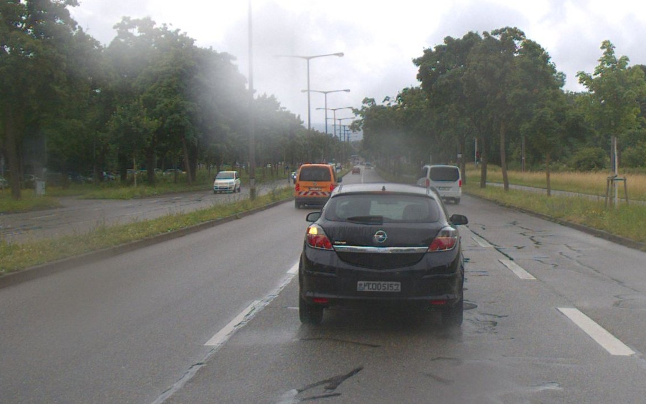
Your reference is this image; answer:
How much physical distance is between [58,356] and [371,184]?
119 inches

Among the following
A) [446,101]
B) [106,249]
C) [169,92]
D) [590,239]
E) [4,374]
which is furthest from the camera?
[169,92]

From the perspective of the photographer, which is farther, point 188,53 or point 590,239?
point 188,53

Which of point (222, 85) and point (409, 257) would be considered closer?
point (409, 257)

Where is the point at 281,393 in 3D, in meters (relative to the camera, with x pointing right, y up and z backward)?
(-0.36, -1.62, -8.24)

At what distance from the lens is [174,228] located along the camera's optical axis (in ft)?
72.1

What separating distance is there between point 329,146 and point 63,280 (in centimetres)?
2468

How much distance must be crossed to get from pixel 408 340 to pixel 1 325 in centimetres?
410

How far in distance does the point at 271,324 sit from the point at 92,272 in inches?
223

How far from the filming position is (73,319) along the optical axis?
9756mm

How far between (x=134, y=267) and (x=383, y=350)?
291 inches

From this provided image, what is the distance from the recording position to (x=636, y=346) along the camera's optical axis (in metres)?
8.34

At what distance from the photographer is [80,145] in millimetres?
76672

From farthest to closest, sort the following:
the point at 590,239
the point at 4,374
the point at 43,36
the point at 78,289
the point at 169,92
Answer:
the point at 169,92
the point at 43,36
the point at 590,239
the point at 78,289
the point at 4,374

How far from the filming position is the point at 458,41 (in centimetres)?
6213

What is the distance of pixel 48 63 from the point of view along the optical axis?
44.0 meters

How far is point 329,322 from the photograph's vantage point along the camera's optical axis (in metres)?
8.33

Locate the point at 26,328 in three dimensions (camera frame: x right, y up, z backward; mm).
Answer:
(-2857, -1163, -9191)

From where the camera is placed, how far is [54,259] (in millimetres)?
14538

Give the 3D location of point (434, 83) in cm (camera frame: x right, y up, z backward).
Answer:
(786, 794, -6360)

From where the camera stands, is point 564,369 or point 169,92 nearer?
point 564,369

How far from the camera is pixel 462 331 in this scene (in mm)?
8240

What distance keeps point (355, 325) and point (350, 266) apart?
0.54 metres
